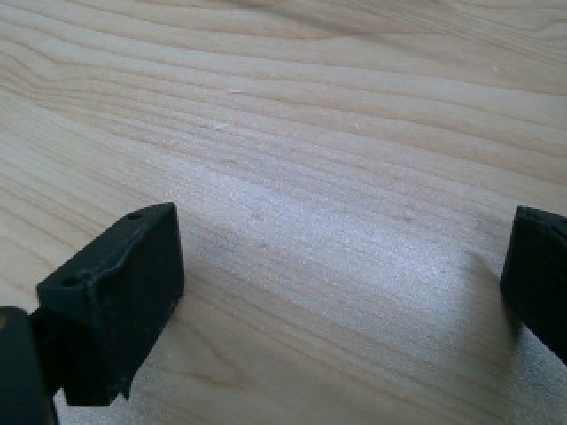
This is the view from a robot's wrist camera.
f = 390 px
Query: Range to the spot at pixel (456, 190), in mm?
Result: approx. 110 mm
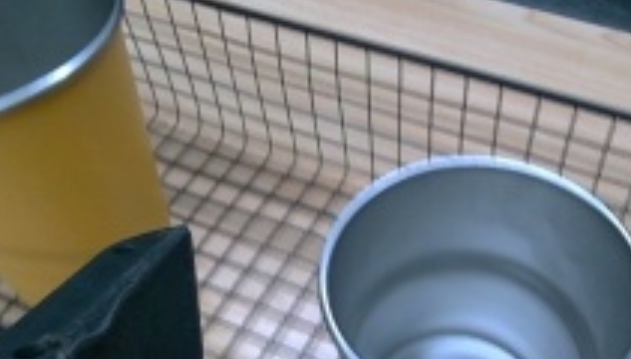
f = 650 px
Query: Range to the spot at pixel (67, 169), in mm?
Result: approx. 193 mm
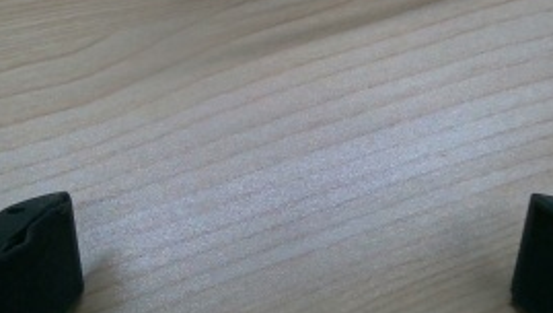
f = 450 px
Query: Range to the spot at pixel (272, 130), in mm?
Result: approx. 116 mm
